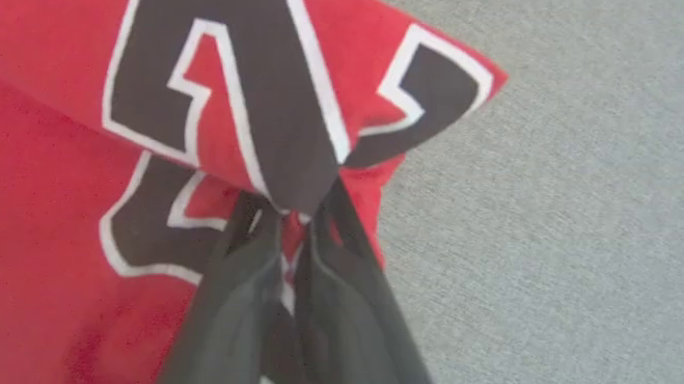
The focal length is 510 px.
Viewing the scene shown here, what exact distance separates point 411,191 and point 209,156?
16.4 cm

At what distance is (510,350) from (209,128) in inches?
8.76

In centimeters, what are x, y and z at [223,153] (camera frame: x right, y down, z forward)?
(-2.1, -0.7, 9.0)

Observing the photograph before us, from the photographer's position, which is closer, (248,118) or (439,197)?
(248,118)

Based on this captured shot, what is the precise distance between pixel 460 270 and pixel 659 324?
12.8cm

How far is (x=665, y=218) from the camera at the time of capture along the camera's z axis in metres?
0.31

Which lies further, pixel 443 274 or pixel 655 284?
pixel 655 284

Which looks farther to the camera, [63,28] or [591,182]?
[591,182]

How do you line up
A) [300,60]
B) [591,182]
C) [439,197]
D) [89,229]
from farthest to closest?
[591,182] > [439,197] > [89,229] > [300,60]

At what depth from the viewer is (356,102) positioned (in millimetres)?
84

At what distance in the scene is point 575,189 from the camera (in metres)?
0.28

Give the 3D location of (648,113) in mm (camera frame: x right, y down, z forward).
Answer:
(170, -45, 304)

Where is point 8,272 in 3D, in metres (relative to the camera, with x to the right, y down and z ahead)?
(-0.086, 0.021, 0.125)

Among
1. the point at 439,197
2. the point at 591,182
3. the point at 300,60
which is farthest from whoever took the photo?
the point at 591,182

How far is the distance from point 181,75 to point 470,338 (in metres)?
0.21

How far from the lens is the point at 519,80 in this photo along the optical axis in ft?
0.89

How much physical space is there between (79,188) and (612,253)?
0.27 metres

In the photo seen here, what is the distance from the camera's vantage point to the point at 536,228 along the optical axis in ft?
0.89

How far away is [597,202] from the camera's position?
0.29m

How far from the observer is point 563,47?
0.28 metres

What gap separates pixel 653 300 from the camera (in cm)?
30.3

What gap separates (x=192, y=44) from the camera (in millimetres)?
93

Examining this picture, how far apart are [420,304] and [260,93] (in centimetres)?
18.2
